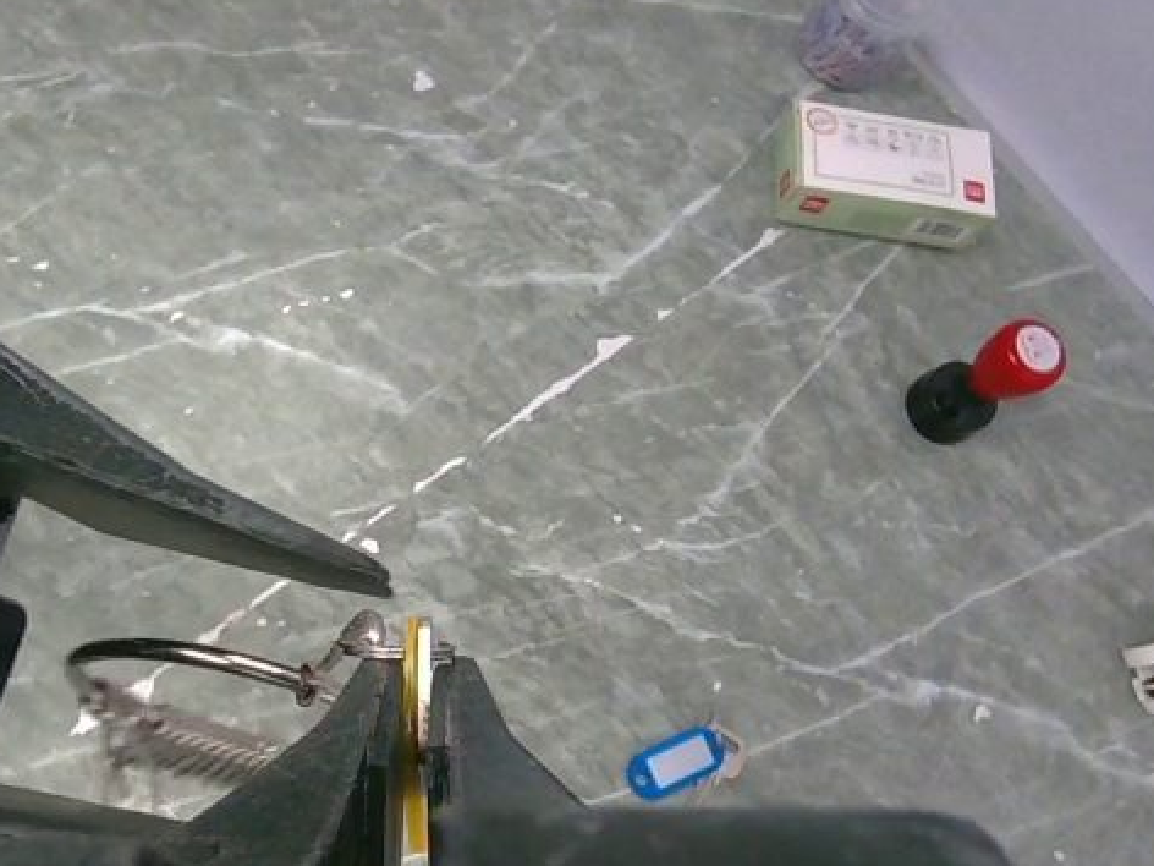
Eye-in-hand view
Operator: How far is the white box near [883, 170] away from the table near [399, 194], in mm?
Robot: Just about 257 millimetres.
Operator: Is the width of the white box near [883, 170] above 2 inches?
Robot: Yep
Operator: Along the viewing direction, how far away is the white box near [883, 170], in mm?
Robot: 506 millimetres or so.
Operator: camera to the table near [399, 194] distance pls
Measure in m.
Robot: The camera is 0.49 metres from the table near [399, 194].
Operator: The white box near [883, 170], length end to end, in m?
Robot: Roughly 0.12 metres at its longest.
